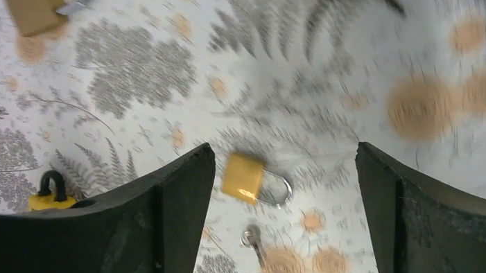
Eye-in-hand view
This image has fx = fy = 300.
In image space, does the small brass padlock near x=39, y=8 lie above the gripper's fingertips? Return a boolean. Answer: True.
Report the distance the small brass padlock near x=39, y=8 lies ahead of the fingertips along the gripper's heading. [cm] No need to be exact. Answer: 16 cm.
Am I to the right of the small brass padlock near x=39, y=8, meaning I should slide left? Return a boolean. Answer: True
